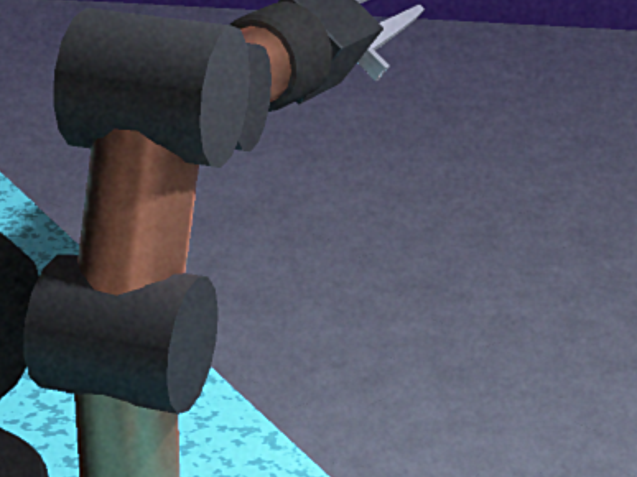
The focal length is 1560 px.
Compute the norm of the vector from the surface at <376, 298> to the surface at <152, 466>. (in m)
1.792m
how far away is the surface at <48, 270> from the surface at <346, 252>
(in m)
1.961m
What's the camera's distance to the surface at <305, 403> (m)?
2.254m
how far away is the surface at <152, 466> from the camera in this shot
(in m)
0.763m
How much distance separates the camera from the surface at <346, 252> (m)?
2.693m
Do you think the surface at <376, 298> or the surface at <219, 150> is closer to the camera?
the surface at <219, 150>
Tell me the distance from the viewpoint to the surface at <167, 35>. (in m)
0.719m
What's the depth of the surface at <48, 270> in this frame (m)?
0.741m
